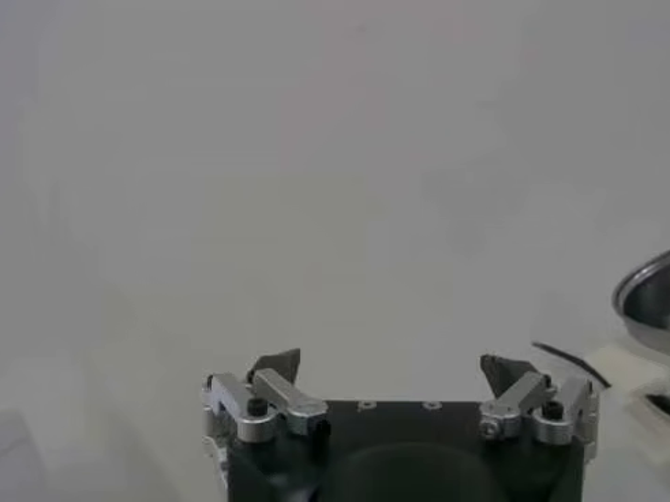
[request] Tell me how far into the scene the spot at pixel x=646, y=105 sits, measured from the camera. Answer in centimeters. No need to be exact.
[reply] I'd estimate 60 cm.
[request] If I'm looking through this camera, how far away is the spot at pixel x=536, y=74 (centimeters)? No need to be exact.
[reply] I'd say 61 cm.
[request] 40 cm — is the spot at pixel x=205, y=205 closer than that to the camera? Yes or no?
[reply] No.
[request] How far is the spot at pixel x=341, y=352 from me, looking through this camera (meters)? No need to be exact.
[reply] Depth: 0.67 m.
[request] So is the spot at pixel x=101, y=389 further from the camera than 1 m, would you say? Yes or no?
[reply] No.
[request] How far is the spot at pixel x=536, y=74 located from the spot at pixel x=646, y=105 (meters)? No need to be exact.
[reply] They're about 0.16 m apart.
